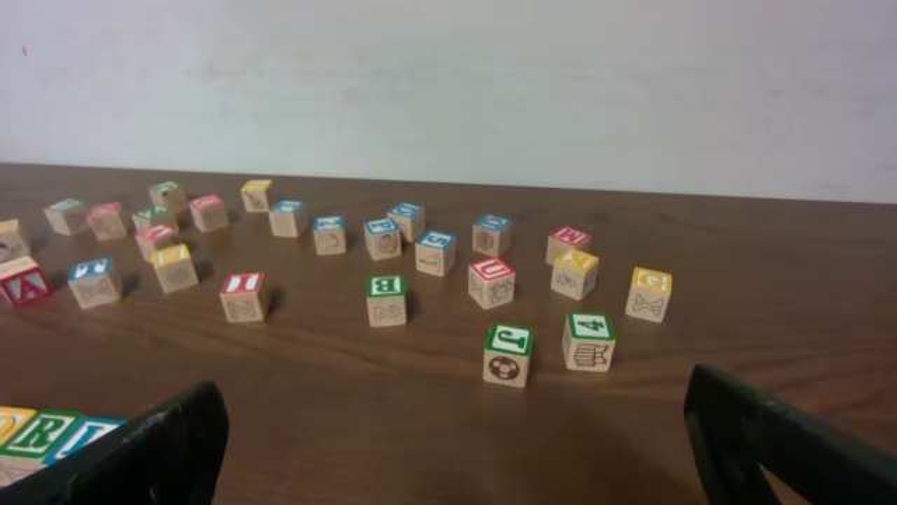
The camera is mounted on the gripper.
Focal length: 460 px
- Is the yellow-topped cube seen at [652, 282] beyond where the jaws end up after a 50 cm advance along their pointing direction? Yes or no?
- No.
- For the next grasp on the yellow-topped cube seen at [652, 282], shift left or shift right?
- Right.
